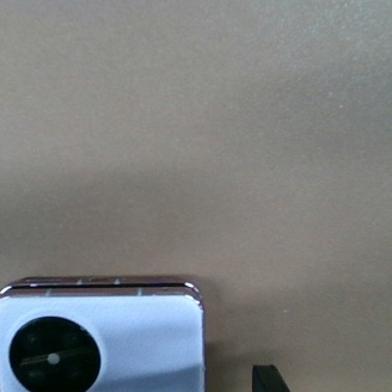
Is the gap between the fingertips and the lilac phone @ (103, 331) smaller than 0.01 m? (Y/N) N.
